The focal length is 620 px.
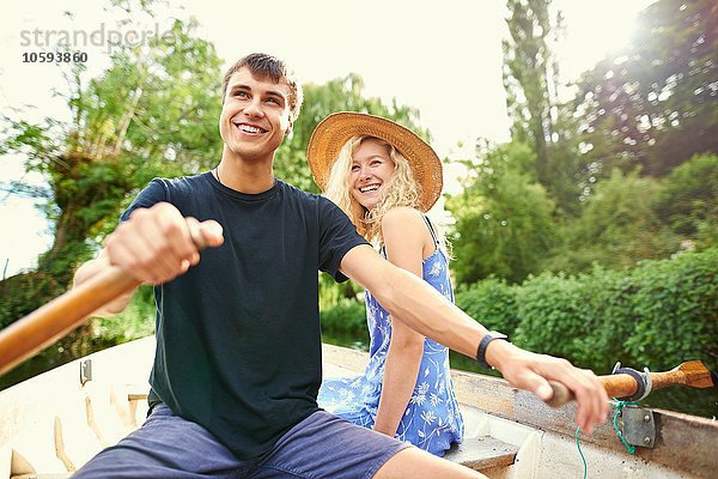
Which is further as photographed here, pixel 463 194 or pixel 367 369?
pixel 463 194

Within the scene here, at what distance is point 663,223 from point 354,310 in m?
6.76

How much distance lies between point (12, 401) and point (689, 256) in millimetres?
7834

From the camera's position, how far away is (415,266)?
203cm

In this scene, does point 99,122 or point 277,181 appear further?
point 99,122

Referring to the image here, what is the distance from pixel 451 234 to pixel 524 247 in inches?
73.5

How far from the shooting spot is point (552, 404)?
3.69 ft

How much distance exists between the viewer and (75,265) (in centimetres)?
1004

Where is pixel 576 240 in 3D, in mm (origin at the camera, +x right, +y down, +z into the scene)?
(4731, 13, 13469)

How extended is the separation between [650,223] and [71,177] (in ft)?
33.3

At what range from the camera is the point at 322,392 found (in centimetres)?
241

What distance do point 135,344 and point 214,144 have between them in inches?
278

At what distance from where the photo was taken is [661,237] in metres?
10.8

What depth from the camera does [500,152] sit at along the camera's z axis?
1566 centimetres

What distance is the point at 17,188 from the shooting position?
31.8ft

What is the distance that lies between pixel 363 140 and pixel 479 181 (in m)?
13.1

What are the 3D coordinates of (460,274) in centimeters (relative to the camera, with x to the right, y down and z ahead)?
(239, 83, 1459)

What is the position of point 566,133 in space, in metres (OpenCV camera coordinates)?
(5.30, -2.70, 15.78)

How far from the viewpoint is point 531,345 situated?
9.84 metres

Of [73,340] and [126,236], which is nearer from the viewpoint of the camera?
[126,236]

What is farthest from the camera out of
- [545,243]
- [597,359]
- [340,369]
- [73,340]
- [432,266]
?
[545,243]

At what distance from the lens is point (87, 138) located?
34.0ft

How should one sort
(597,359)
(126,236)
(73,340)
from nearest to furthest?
(126,236) < (597,359) < (73,340)
